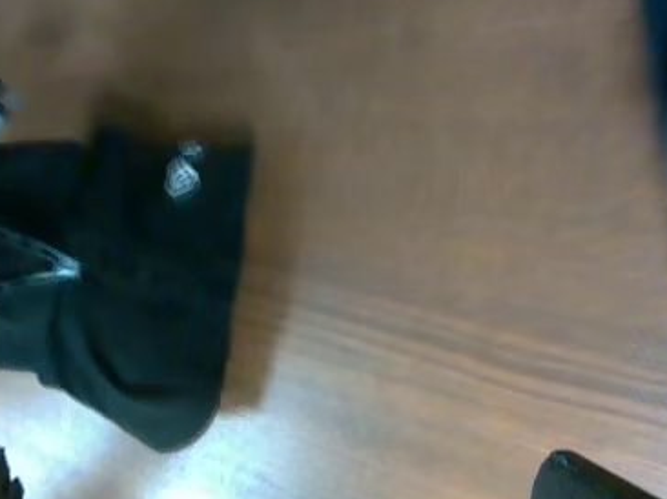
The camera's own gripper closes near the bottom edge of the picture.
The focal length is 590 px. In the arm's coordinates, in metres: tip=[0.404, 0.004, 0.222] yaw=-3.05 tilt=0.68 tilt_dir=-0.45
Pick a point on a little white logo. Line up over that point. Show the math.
Little white logo: at (183, 181)
Spot straight below the gripper: (549, 297)
Gap right in the picture ≈ -0.225 m
Gap up in the picture ≈ 0.059 m
Picture right, in the arm's axes = (cos(yaw), sin(yaw)) = (cos(-3.05), sin(-3.05)) = (-0.996, -0.091)
Picture up, in the arm's axes = (-sin(yaw), cos(yaw)) = (0.091, -0.996)
Move = gap right × picture right + gap up × picture up = -0.225 × (-0.996, -0.091) + 0.059 × (0.091, -0.996) = (0.229, -0.038) m
Target = tip + move = (0.404, 0.004) + (0.229, -0.038) = (0.633, -0.034) m
Length of the move = √(0.229² + (-0.038)²) = 0.232 m
Already lined up (within 0.02 m)? 0.232 ≥ 0.02, so no
